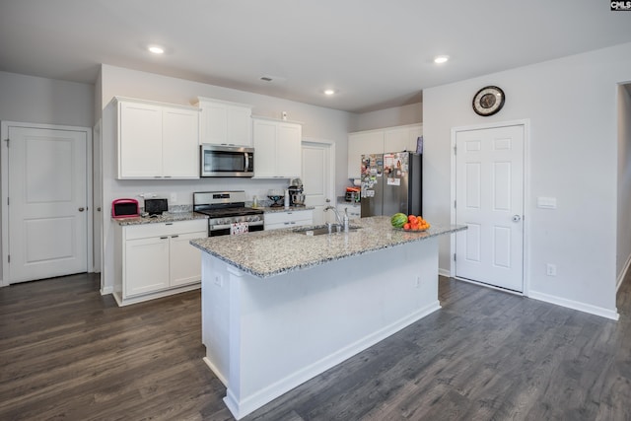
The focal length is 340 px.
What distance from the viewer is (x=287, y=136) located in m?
5.12

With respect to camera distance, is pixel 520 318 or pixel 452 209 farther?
pixel 452 209

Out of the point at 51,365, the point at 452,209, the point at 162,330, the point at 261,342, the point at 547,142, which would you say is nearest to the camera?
the point at 261,342

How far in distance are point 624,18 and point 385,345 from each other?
10.6ft

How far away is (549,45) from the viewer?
3230 mm

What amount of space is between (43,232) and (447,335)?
16.7ft

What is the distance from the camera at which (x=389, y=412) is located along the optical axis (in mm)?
1998

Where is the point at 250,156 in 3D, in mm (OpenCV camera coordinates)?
(-883, -741, 4621)

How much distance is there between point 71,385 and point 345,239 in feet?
6.86

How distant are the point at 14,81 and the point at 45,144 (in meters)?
0.79

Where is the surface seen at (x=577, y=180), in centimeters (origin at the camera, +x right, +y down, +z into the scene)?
(270, -31, 349)

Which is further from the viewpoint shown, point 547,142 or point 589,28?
point 547,142

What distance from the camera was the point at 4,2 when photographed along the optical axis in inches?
98.5

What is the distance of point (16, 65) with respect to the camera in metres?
3.86

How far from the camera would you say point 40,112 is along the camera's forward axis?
4.34 meters

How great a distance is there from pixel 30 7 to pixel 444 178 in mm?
4581

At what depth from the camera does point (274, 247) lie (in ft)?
7.36

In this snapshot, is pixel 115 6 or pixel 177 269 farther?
pixel 177 269

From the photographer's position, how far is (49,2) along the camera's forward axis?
250 cm

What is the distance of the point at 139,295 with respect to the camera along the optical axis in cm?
369

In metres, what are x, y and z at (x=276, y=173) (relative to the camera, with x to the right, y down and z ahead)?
(-0.58, -0.56, 5.07)

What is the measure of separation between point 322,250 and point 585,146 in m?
3.10

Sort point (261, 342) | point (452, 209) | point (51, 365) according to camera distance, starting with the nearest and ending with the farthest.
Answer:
point (261, 342), point (51, 365), point (452, 209)
